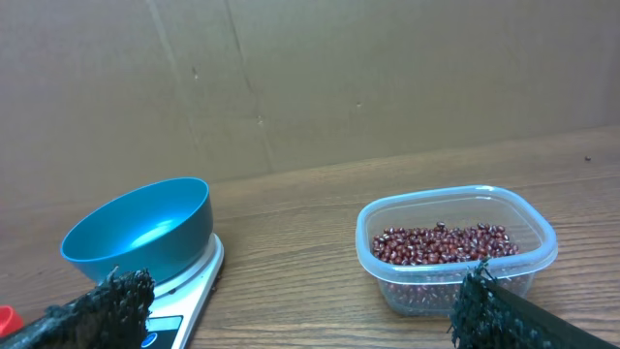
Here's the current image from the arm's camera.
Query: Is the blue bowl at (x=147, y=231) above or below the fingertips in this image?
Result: above
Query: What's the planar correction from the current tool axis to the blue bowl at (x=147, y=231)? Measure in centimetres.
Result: left by 22.7 cm, down by 18.6 cm
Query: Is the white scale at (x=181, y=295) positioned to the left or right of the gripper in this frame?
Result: left
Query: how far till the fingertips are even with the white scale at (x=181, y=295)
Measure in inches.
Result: 7.4 in
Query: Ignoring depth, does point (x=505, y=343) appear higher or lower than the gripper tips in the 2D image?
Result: lower
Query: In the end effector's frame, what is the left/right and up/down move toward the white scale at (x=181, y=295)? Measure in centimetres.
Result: left by 14.1 cm, down by 19.6 cm
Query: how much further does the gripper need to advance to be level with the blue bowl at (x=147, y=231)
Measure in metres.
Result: 0.294 m
